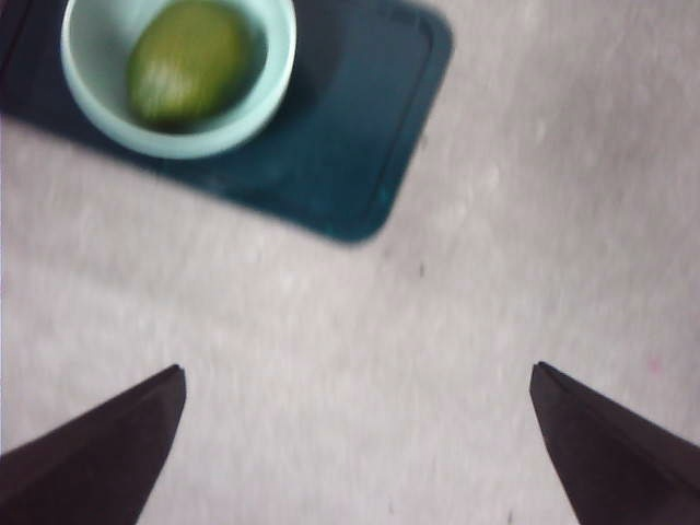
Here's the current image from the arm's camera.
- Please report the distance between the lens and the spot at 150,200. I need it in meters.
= 0.31
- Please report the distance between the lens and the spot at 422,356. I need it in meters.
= 0.31
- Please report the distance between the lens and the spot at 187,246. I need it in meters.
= 0.31
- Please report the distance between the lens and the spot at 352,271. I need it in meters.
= 0.31
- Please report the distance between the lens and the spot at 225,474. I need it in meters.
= 0.31
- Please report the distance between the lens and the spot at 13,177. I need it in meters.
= 0.31
